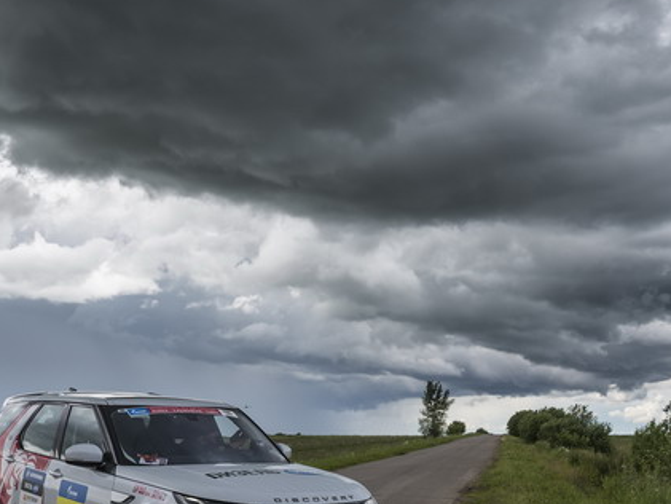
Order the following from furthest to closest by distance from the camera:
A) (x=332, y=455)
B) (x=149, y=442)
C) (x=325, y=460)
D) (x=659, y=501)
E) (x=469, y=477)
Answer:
(x=332, y=455)
(x=325, y=460)
(x=469, y=477)
(x=659, y=501)
(x=149, y=442)

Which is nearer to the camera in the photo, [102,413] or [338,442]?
[102,413]

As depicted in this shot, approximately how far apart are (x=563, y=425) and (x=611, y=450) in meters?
8.47

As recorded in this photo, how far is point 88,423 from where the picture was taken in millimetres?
7428

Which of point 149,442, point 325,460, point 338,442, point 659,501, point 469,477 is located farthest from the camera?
point 338,442

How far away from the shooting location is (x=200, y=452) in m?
7.17

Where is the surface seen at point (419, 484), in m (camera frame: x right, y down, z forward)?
(2.31, 6.42, 22.36)

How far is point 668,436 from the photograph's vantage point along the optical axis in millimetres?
20885

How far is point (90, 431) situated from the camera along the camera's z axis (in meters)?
7.33

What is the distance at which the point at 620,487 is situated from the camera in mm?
17877

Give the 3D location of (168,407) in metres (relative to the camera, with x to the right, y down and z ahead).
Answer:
(-1.58, 1.48, 7.60)

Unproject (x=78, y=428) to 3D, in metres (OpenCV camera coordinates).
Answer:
(-2.41, 1.66, 7.53)

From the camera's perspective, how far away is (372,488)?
19.9m

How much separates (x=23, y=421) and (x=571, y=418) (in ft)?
160

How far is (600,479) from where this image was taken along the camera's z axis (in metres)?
25.0

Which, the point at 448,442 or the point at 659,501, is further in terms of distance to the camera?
the point at 448,442

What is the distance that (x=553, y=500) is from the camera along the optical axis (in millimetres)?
16286

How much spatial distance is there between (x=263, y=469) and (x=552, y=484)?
51.7 feet

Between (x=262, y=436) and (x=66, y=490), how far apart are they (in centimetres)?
189

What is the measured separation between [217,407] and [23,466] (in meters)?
2.05

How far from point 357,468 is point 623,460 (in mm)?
10099

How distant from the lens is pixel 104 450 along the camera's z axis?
6.92 meters

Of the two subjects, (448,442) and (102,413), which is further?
(448,442)
